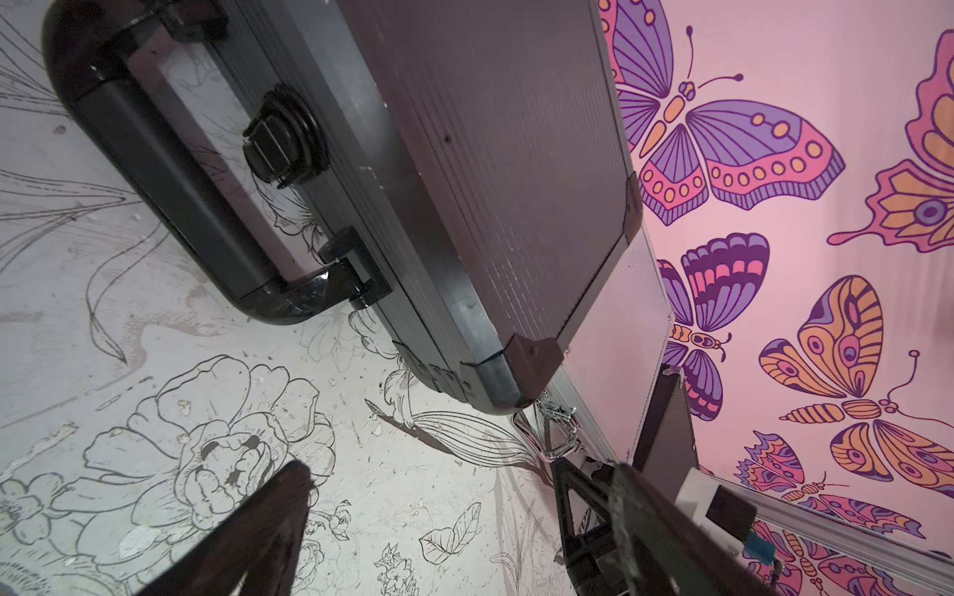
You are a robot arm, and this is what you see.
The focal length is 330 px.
### My fingers vs the handle at x=94, y=32: how far apart, left to right?
left 132 millimeters

### How far forward until the jaws are level with the handle at x=94, y=32?
84 millimeters

